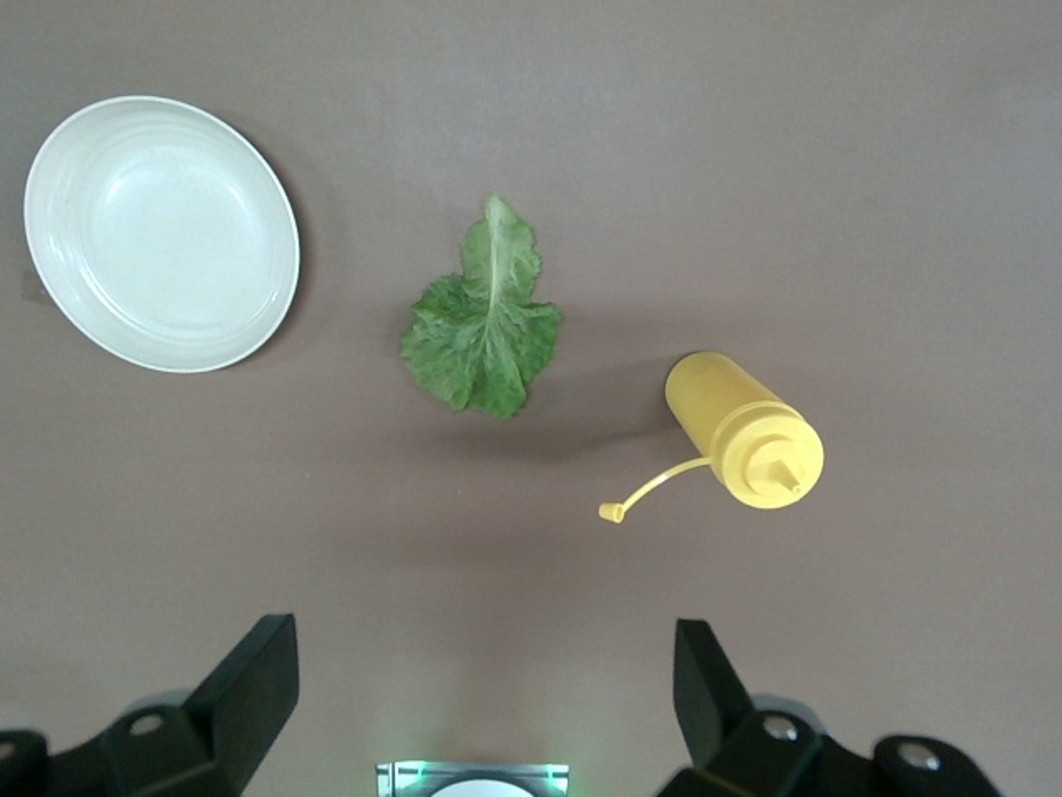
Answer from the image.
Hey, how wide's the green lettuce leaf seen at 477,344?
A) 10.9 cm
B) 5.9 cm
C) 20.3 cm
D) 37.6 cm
A
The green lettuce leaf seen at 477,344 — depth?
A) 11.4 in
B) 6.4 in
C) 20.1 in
C
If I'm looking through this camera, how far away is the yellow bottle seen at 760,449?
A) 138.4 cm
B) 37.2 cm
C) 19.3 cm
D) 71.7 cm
B
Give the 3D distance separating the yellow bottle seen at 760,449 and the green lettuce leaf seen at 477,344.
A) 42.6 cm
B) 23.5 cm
B
